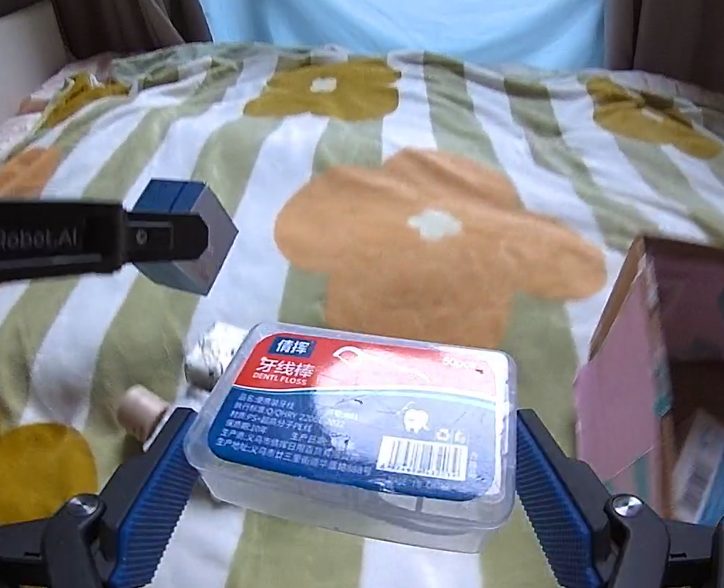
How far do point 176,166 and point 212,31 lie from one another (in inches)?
32.39

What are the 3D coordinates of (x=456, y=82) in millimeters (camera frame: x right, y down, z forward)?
(160, -356, 666)

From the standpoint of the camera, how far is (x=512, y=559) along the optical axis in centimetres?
19.1

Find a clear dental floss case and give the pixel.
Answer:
(358, 430)

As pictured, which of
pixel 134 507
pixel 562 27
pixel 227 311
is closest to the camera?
pixel 134 507

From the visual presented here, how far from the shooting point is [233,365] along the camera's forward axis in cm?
11.3

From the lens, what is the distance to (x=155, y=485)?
8.0 centimetres

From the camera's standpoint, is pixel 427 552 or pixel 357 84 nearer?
pixel 427 552

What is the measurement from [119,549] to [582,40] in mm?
1224

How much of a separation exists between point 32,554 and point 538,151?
1.981ft

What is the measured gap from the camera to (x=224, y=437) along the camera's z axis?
0.09 m

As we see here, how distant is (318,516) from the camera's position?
0.09m

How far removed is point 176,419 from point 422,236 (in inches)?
11.10

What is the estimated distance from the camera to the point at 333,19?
3.176 feet

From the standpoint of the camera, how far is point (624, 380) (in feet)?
0.56

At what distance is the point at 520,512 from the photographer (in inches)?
8.30

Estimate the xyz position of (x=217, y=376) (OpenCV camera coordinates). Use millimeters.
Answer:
(-88, 50, 253)

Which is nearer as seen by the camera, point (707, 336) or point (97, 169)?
point (707, 336)
